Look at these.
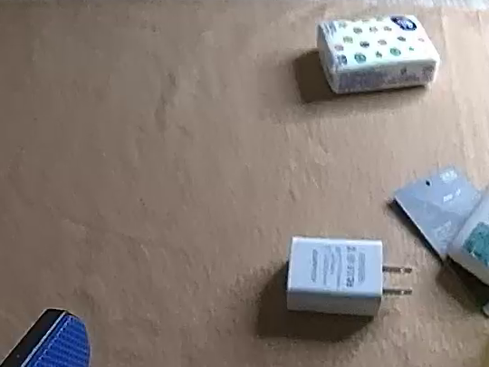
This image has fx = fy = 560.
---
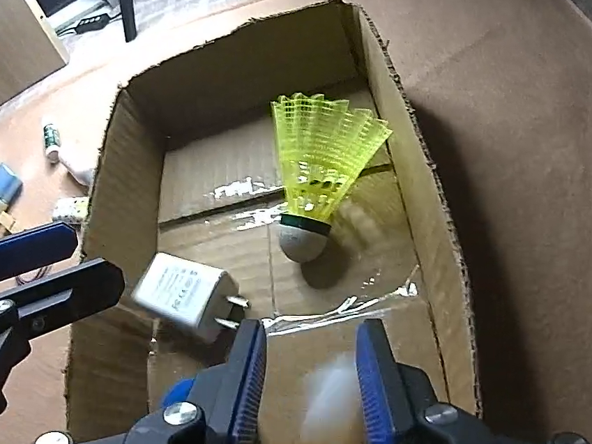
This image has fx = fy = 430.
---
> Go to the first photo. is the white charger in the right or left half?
right
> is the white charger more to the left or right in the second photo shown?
left
